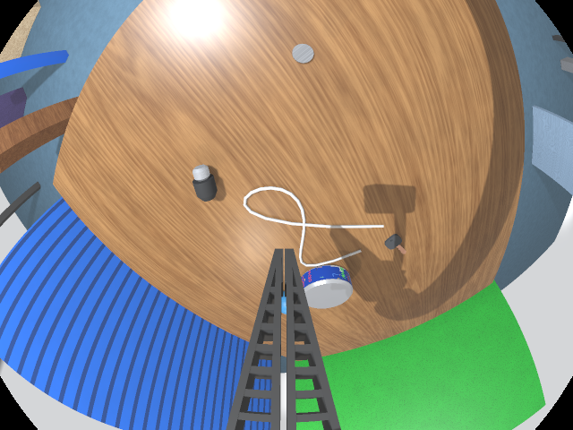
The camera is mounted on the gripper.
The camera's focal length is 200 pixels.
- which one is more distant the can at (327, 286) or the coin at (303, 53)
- It's the can.
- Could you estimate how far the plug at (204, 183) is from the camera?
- 7.8 in from the camera.
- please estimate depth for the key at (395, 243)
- Looks like 10.8 in.
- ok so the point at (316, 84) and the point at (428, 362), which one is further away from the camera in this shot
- The point at (428, 362).
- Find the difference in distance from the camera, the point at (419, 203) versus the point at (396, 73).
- Something like 3.5 in.
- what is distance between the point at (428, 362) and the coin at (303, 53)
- They're about 30.1 in apart.
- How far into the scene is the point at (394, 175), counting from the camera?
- Approximately 8.4 in.
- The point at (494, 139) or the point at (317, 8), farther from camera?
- I think the point at (494, 139).
